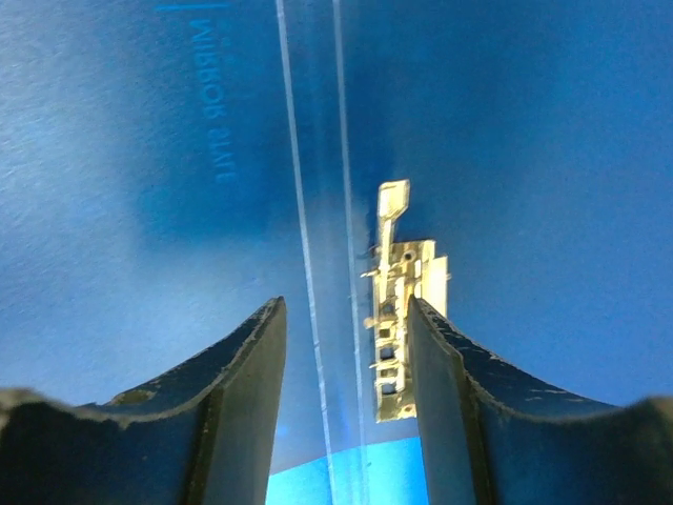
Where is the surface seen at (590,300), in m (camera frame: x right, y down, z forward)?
(0.133, 0.025, 0.232)

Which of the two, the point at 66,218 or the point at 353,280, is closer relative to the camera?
the point at 66,218

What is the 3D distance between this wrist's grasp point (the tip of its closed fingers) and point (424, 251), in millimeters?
59

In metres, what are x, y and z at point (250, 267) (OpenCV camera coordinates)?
(-0.034, 0.006, 0.185)

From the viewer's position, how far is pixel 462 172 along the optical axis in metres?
0.186

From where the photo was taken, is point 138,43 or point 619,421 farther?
point 138,43

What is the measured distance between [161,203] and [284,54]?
0.068 metres

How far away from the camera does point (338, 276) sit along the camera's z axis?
0.194 m

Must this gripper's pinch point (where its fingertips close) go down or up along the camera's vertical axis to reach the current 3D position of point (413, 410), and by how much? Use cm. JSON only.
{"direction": "down", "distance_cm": 6.3}

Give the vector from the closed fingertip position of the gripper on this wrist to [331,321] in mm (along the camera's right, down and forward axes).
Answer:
(-5, 12, 54)

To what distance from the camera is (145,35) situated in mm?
144

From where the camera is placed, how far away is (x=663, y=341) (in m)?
0.258

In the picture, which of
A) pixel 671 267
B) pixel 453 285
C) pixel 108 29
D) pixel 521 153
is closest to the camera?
pixel 108 29

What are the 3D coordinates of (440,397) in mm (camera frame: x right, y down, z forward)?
(22, 31, 96)

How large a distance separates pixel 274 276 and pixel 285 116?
6.4cm

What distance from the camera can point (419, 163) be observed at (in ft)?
0.593

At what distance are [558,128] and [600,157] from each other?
0.091 ft

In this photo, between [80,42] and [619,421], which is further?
[80,42]

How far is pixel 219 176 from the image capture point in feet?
0.547

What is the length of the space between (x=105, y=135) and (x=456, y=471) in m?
0.146

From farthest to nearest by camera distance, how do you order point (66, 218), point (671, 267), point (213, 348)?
point (671, 267)
point (66, 218)
point (213, 348)

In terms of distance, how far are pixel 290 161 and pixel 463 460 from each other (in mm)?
122

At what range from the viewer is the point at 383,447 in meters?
0.244

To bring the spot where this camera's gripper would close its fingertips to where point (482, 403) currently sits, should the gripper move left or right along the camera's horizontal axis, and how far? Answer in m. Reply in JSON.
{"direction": "right", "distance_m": 0.019}

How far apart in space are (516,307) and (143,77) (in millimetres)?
189

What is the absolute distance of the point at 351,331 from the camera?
208mm

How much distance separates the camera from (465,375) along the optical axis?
8.5 cm
